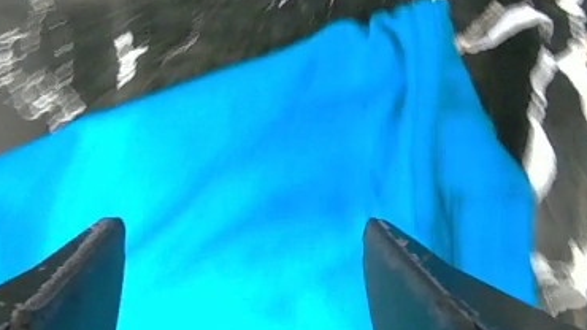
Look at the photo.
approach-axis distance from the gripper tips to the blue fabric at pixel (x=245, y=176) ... 40 millimetres
